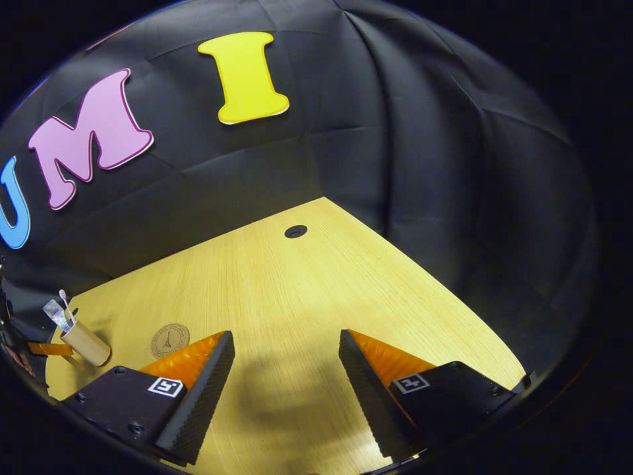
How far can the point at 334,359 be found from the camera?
0.21 metres

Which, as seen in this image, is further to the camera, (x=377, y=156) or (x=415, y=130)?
(x=377, y=156)

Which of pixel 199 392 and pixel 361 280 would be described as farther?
pixel 361 280

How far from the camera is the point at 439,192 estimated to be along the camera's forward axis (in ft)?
1.72

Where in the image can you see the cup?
[86,343]

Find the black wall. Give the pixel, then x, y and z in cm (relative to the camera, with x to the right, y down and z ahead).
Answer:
(447, 165), at (36.5, -21.8, 46.8)

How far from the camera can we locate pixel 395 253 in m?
0.35

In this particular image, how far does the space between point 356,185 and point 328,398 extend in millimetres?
587

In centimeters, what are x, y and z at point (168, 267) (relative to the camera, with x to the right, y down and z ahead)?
(-39.3, 9.1, 46.6)

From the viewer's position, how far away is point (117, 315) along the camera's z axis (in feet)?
1.01

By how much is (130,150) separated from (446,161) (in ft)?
2.54

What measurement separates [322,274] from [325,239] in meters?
0.11

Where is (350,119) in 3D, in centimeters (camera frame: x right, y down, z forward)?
(10.6, -35.5, 48.5)

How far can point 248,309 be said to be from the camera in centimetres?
30.2

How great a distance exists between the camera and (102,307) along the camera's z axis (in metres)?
0.34

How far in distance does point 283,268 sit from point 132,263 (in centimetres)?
50.8

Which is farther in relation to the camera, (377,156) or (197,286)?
(377,156)

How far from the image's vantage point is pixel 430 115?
0.41 metres

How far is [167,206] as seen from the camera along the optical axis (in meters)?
0.43

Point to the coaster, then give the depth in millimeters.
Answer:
[169, 340], 250 millimeters
